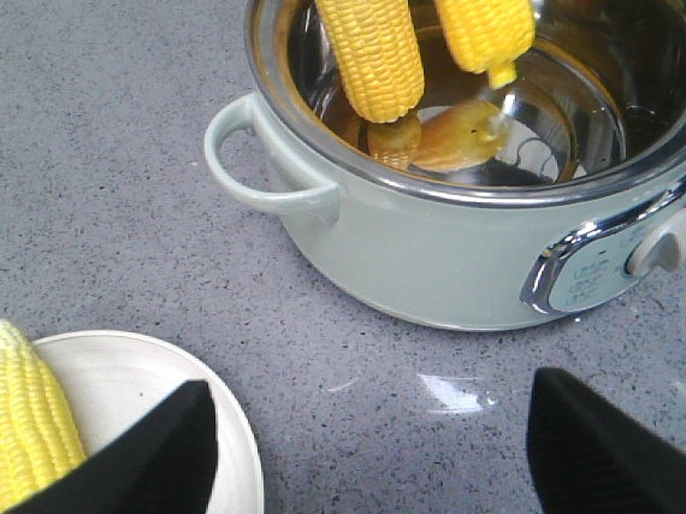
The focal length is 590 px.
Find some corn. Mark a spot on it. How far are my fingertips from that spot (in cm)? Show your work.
Where the fingertips would meet: pixel (372, 413), depth ≈ 12.0 cm
Corn: pixel (373, 39), depth ≈ 31.6 cm
Forward = object depth - fingertip depth = 31.6 - 12.0 = 19.6 cm
Right of the fingertips ≈ 0.1 cm
Down from the fingertips ≈ -15.0 cm
Total distance = √(forward² + right² + down²) = √(19.6² + 0.1² + (-15.0)²) = 24.7 cm
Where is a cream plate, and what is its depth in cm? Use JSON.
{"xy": [116, 373], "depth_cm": 33.1}
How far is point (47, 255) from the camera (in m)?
0.39
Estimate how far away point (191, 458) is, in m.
0.10
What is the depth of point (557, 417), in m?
0.10
